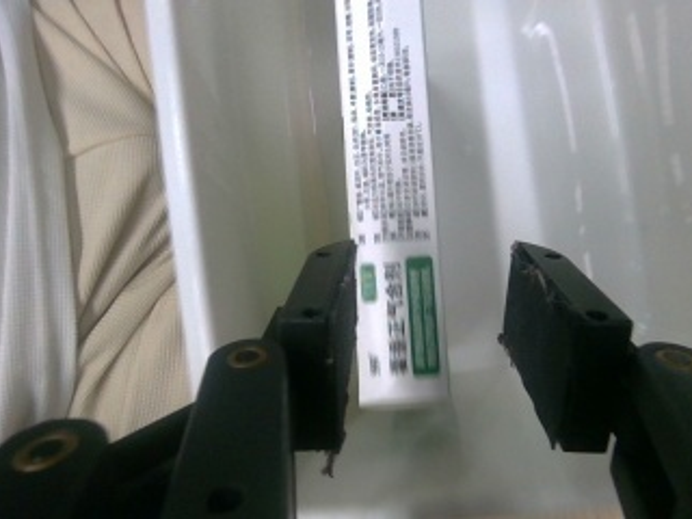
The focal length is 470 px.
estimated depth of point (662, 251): 8.6 in.
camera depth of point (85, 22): 12.8 in.
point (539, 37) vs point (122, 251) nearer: Point (539, 37).
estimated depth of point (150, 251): 12.5 in.
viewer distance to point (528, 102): 9.1 in.
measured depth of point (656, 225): 8.6 in.
